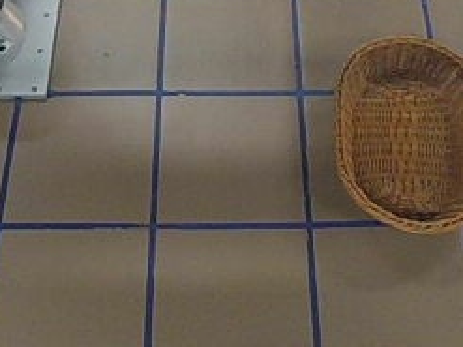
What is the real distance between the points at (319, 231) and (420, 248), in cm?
15.3
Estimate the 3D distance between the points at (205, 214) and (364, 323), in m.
0.284
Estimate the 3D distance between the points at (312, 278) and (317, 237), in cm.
6.5
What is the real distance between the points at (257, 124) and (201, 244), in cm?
22.7
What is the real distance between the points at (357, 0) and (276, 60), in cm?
20.1
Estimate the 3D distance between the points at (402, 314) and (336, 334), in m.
0.101
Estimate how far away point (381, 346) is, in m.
0.972
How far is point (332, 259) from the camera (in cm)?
103.4
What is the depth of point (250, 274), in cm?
102.6
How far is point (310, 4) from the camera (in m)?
1.273
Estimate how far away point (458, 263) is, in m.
1.028
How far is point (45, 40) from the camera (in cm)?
122.4
